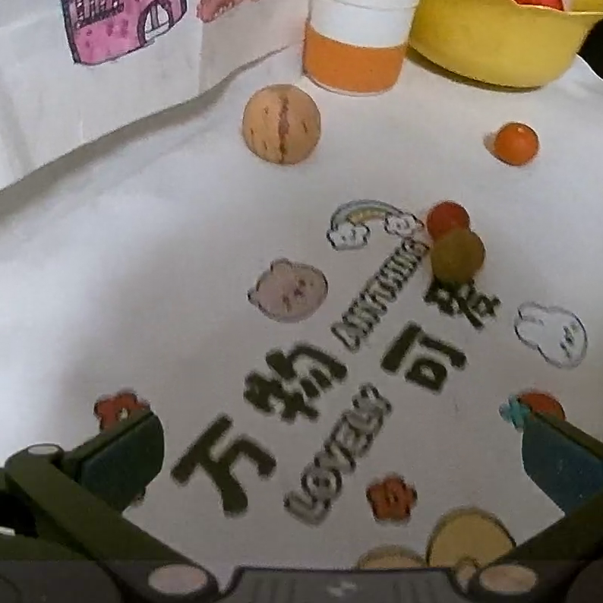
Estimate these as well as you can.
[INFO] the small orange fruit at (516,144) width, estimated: 0.03 meters
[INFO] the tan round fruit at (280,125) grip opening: 0.05 meters
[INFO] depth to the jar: 0.38 meters
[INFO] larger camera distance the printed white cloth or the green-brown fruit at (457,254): The green-brown fruit
